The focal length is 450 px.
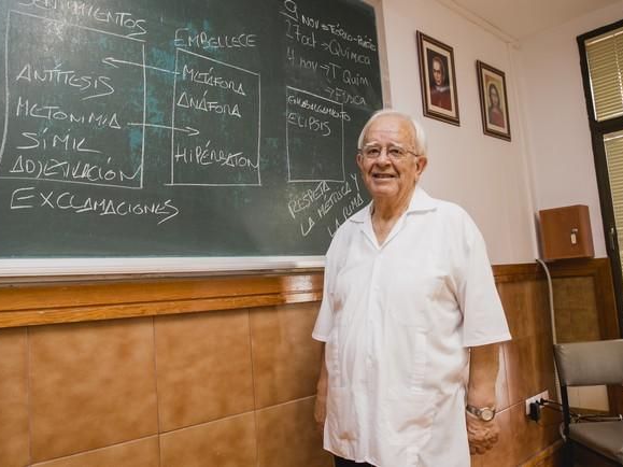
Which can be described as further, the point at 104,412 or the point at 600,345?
the point at 600,345

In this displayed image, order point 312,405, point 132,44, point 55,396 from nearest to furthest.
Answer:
point 55,396
point 132,44
point 312,405

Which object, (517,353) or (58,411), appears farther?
(517,353)

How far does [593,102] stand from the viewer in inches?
118

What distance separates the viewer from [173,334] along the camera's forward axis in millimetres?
1352

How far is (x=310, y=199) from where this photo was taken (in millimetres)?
1783

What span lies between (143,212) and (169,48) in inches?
21.2

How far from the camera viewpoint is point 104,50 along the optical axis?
1312 millimetres

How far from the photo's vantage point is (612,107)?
2.93 m

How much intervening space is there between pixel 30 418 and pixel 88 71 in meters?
0.92

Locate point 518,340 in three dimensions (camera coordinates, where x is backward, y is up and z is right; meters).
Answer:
(-2.70, -0.64, 1.25)

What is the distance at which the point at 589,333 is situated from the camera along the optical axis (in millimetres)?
2908

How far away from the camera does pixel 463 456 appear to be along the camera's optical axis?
48.7 inches

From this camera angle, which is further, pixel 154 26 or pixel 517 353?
pixel 517 353

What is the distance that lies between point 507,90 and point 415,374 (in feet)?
8.59

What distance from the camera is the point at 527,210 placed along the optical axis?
10.2 ft

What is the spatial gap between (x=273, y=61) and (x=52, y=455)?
1.44 metres

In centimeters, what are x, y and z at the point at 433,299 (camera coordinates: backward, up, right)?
(-125, -19, 34)

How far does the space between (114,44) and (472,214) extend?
2100 mm

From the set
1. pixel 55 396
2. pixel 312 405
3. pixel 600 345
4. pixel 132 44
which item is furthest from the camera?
pixel 600 345

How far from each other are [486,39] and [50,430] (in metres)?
3.23

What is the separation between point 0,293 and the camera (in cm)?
108

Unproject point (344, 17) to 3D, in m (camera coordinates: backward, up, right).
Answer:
(-2.04, 0.98, 0.15)
